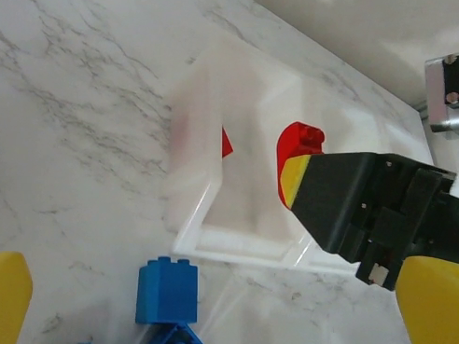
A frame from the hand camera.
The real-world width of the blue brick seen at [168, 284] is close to 1.6 inches.
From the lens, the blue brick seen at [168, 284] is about 9.6 inches away.
